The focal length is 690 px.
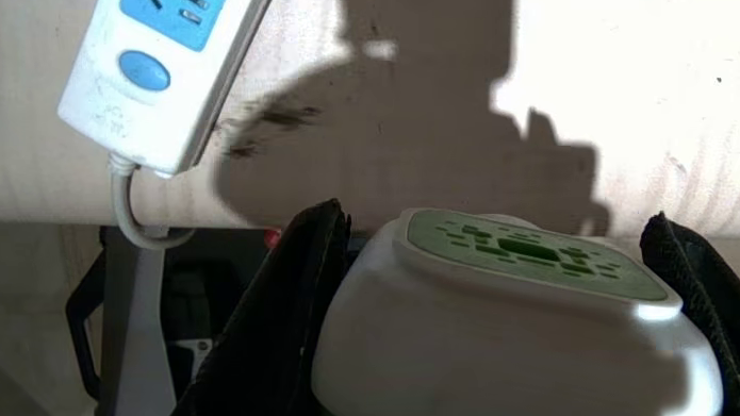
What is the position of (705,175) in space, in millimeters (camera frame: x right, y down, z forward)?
(145, -15, 287)

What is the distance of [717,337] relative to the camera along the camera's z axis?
87 millimetres

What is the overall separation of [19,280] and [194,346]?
1.755 ft

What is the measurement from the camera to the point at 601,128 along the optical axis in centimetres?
28.9

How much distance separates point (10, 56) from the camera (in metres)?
0.32

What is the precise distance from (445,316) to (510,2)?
8.93 inches

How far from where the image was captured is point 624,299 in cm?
8.3

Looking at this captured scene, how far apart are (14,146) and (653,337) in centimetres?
31.7

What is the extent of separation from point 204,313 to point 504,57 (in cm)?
60.9

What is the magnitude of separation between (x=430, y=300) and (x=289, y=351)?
0.02 meters

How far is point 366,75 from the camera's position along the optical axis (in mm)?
298

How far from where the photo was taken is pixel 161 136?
0.933 feet

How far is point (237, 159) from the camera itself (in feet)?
1.03

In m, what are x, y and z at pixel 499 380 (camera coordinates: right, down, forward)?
(0.015, 0.020, 0.077)

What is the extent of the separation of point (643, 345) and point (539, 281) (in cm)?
1.5

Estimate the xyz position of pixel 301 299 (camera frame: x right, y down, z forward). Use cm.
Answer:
(-1.0, 1.3, 10.0)

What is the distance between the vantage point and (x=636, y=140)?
0.29 meters

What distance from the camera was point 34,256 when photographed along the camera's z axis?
3.900 ft
